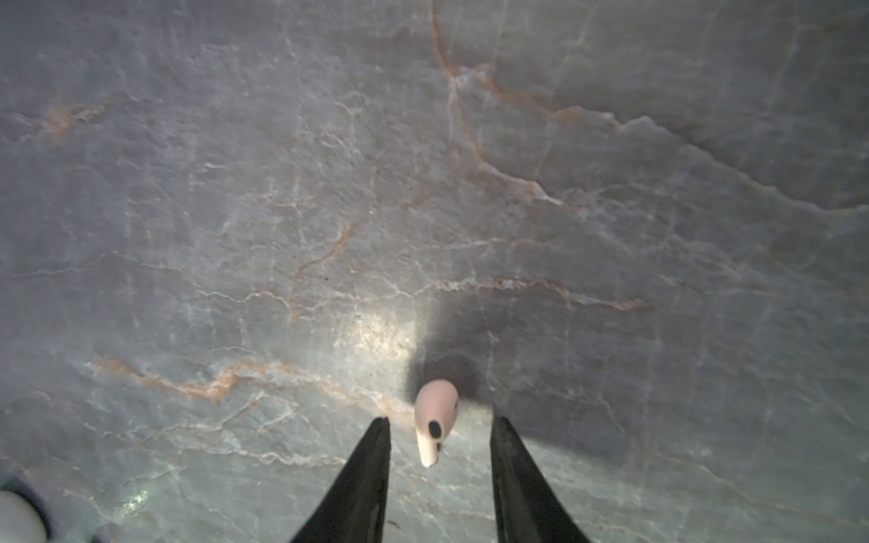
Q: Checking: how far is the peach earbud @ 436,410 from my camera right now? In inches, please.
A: 3.6 in
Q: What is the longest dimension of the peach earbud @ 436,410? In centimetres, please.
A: 2.8 cm
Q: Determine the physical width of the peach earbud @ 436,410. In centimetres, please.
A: 1.2 cm
